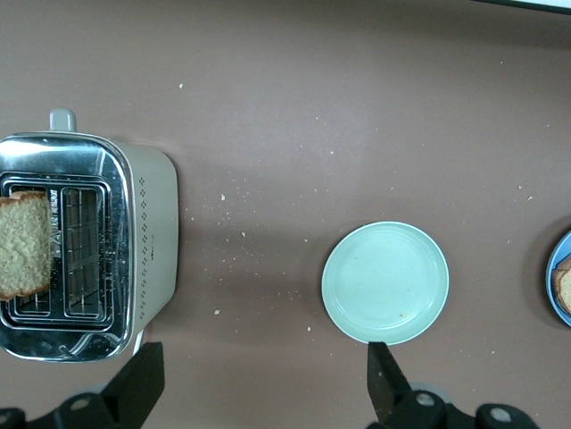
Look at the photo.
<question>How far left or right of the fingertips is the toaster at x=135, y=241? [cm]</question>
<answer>left by 15.4 centimeters</answer>
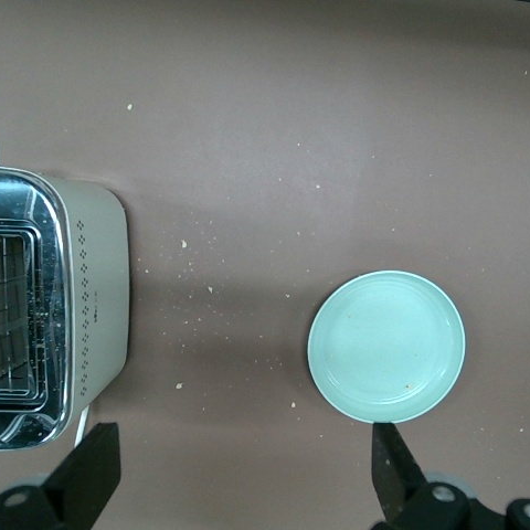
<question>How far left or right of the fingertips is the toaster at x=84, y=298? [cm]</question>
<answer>left by 16.4 centimeters</answer>
